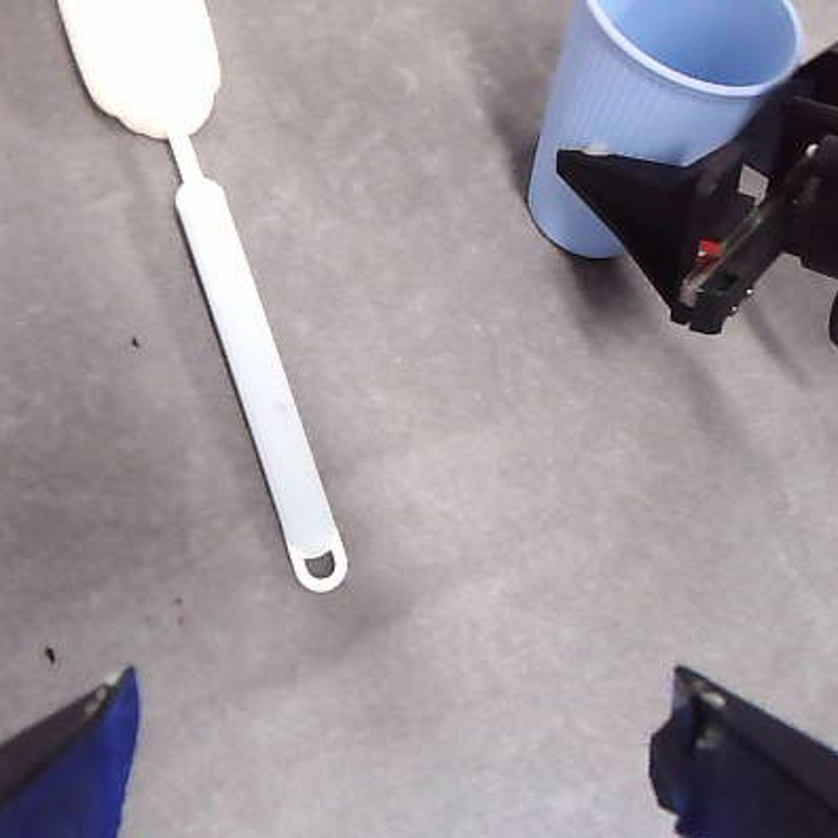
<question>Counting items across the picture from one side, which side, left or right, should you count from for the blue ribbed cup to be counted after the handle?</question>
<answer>Left</answer>
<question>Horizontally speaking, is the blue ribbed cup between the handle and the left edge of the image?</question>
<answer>No</answer>
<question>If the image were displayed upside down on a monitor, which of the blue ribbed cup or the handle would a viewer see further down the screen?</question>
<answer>The blue ribbed cup</answer>
